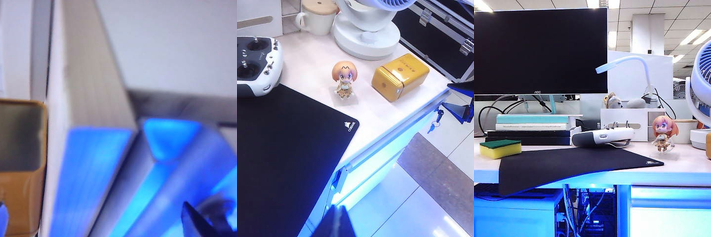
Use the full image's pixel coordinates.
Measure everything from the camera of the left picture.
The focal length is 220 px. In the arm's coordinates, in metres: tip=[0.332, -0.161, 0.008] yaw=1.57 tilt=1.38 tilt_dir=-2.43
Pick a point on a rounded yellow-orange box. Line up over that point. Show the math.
Rounded yellow-orange box: pixel (5, 163)
Going straight down, the gripper lands at: (211, 204)
Offset right in the picture ≈ -0.090 m
Offset up in the picture ≈ 0.023 m
Picture right, in the arm's axes = (cos(yaw), sin(yaw)) = (cos(1.57), sin(1.57)) = (0.001, 1.000)
Picture up, in the arm's axes = (-sin(yaw), cos(yaw)) = (-1.000, 0.001)
Move = offset right × picture right + offset up × picture up = -0.090 × (0.001, 1.000) + 0.023 × (-1.000, 0.001) = (-0.023, -0.090) m
New position = tip + move = (0.332, -0.161) + (-0.023, -0.090) = (0.309, -0.251) m
Distance to move = √((-0.023)² + (-0.090)²) = 0.093 m
Lined up before the move (within 0.02 m)? 0.093 ≥ 0.02, so no
